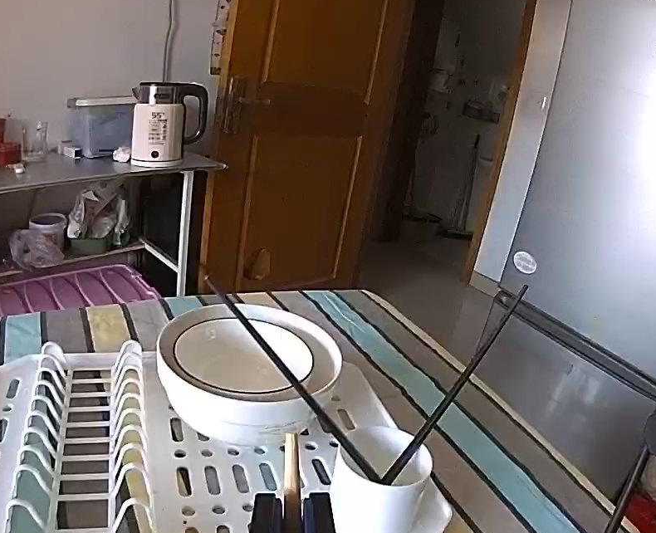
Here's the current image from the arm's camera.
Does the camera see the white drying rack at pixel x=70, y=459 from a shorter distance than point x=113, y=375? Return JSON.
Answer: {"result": true}
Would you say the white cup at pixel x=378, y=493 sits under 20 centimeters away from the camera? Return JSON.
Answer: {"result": false}
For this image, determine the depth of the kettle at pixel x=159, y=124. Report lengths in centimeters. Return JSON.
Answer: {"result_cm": 129.7}
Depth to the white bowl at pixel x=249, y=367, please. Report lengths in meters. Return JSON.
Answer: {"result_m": 0.442}
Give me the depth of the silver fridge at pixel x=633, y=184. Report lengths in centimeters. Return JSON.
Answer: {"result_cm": 89.3}
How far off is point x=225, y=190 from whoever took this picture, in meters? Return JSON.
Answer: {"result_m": 1.624}
